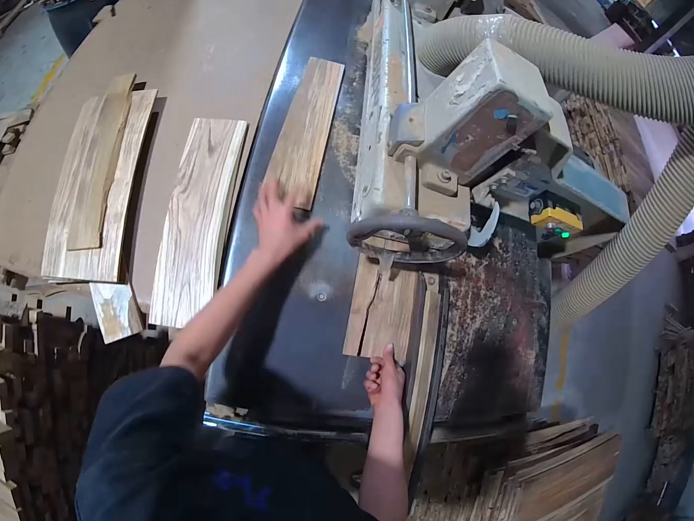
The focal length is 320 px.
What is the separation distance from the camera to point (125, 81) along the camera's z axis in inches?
22.92

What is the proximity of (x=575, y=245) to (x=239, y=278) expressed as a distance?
100.8 centimetres

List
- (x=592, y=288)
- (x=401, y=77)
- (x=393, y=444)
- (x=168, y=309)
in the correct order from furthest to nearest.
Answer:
(x=592, y=288) > (x=401, y=77) > (x=168, y=309) > (x=393, y=444)

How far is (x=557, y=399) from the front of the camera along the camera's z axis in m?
1.762

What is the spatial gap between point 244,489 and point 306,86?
0.840m

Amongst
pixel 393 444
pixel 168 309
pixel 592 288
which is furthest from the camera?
pixel 592 288

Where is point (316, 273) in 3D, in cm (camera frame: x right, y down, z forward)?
(-6.4, 2.7, 65.3)

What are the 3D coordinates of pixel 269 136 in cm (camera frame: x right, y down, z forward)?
(-18.0, -29.6, 69.2)

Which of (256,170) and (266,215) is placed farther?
(256,170)

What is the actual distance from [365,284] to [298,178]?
0.892 feet

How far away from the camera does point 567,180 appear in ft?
1.717

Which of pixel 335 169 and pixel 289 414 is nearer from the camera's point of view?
pixel 289 414

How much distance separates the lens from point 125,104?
1.867 feet

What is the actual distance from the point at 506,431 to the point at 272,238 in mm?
838

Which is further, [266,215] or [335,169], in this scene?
[335,169]

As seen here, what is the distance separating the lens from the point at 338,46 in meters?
0.801

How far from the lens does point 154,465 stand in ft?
0.511

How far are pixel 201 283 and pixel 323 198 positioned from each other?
322 millimetres

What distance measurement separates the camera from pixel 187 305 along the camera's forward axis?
1.881 feet

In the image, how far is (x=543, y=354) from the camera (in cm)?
77.3

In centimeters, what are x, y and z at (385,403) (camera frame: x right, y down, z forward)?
(7.6, 26.4, 54.0)

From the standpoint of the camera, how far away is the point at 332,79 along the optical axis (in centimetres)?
75.6

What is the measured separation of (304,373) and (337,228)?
0.312m
